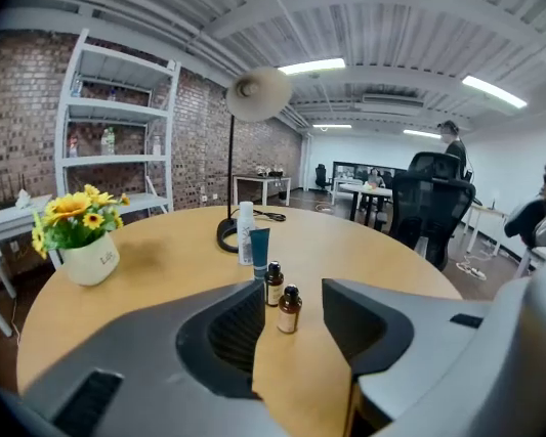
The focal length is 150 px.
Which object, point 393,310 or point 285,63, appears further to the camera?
point 285,63

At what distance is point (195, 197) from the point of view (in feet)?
7.83

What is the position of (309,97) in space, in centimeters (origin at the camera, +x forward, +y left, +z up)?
(338.5, -95.2, 328.2)

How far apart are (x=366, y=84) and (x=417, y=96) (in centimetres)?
132.5

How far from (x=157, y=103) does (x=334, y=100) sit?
13.192 ft

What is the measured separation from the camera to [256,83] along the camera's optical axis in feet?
0.87

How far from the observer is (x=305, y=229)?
1.863 feet

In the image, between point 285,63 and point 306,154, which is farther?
point 306,154

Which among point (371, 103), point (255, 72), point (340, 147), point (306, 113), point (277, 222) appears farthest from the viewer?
point (340, 147)

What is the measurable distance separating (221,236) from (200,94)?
266.1 cm

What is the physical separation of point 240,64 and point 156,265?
9.463ft

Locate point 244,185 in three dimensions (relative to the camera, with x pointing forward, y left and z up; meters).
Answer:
(3.446, 0.658, 0.737)

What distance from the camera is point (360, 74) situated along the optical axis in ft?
5.81

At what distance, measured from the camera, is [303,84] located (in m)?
2.44

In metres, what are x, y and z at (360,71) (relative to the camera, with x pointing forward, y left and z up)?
(1.738, -1.487, 2.575)

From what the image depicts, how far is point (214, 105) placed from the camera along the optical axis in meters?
2.19

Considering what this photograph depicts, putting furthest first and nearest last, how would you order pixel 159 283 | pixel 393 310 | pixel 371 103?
pixel 371 103 > pixel 159 283 > pixel 393 310

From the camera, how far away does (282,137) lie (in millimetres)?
4415

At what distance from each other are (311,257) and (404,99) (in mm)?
4132

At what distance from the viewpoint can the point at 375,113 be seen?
3.11 m

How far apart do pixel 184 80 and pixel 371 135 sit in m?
5.17

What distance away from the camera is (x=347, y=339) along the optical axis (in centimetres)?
6.6

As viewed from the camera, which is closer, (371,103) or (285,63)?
(285,63)
